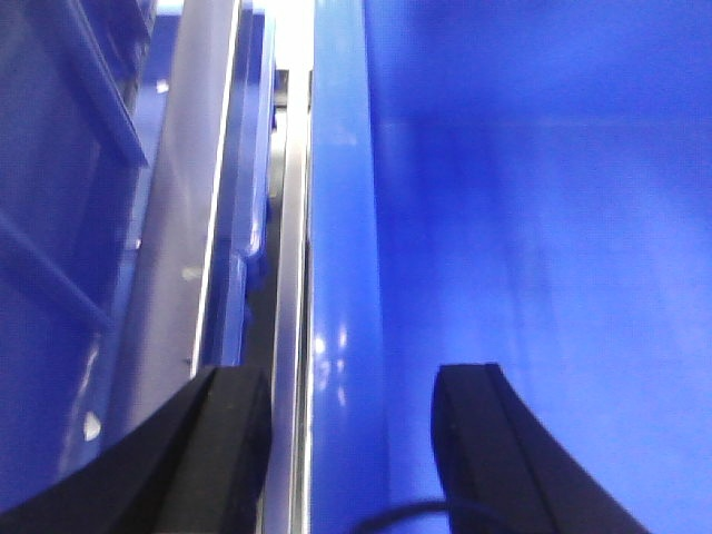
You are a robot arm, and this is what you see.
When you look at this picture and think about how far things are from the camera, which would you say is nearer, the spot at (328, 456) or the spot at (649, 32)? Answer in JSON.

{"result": "spot at (328, 456)"}

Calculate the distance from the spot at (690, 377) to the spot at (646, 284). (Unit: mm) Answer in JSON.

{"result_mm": 52}

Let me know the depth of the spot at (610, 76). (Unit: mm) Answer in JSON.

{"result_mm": 315}

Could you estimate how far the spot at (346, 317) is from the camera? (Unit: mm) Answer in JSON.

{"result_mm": 138}

